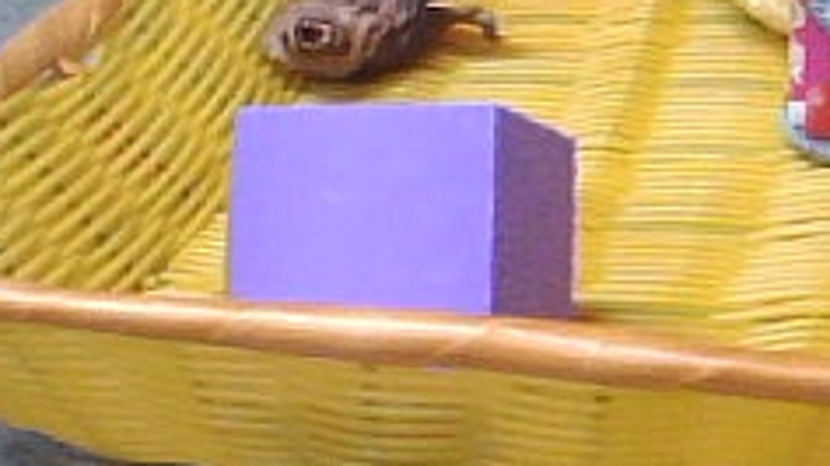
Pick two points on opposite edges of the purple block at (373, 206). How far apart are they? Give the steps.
True size ≈ 7.9 cm
Edge pixels: (229, 203), (575, 211)
Apparent size = sqrt((575 - 229)^2 + (211 - 203)^2) = 346 px
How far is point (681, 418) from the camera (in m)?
0.325
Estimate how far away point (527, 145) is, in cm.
36.3
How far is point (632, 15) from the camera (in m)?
0.595
